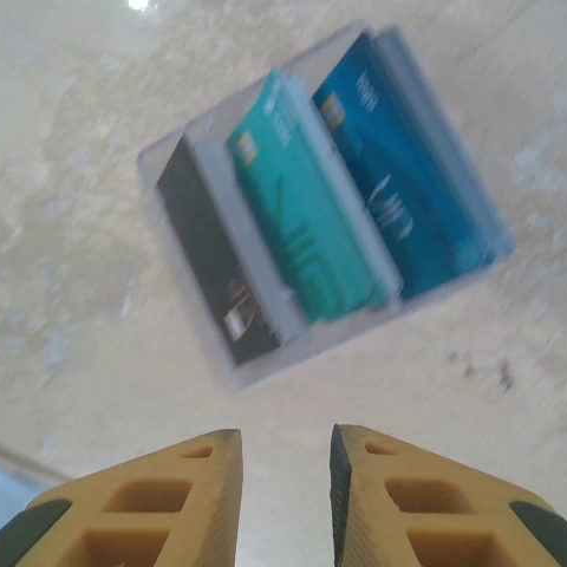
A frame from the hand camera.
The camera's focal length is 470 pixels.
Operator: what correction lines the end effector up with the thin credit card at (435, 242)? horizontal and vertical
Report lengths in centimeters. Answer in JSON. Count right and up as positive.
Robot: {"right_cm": 4.8, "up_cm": 1.4}
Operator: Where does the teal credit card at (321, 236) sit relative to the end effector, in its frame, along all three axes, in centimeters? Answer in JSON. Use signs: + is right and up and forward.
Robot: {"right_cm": 1.1, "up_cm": 1.0, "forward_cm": 9.1}
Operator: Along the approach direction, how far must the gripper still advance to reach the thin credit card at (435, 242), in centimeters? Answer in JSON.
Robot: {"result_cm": 7.7}
